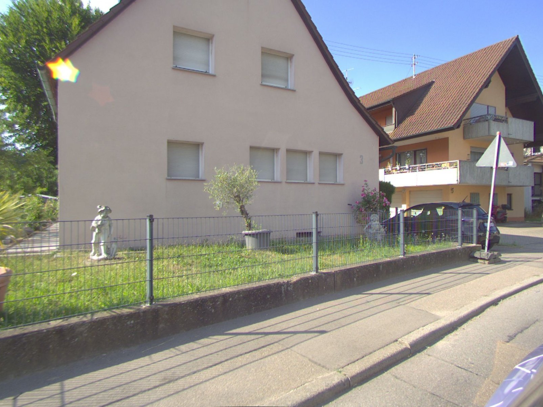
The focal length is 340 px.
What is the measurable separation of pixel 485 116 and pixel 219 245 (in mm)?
19127

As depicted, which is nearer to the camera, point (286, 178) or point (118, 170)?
point (118, 170)

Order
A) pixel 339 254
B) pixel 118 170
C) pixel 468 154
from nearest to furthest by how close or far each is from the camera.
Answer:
pixel 339 254, pixel 118 170, pixel 468 154

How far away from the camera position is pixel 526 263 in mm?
7986

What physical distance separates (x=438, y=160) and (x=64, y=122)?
20.3 meters

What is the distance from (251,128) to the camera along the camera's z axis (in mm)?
9671

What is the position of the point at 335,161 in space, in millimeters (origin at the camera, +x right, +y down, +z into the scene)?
(2165, -1374, 11515)

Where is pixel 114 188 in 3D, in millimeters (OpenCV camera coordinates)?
(-3783, -351, 7914)

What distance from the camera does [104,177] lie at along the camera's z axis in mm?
7807

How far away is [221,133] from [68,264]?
4.96 metres

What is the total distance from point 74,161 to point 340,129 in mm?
7904

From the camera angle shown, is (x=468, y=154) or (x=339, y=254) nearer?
(x=339, y=254)

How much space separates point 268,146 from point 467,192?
53.8 ft

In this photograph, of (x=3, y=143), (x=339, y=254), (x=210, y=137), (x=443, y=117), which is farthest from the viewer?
(x=443, y=117)

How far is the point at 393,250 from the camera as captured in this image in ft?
26.2

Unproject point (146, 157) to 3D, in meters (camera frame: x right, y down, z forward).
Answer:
(-3.13, -1.11, 8.26)

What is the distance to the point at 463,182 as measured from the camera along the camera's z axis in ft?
67.3

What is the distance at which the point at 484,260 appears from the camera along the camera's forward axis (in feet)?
26.7

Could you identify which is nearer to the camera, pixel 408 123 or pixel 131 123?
pixel 131 123

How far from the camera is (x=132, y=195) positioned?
26.7 feet

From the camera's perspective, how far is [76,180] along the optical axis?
7.54 metres

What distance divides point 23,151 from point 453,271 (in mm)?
13122

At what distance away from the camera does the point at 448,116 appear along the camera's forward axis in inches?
742
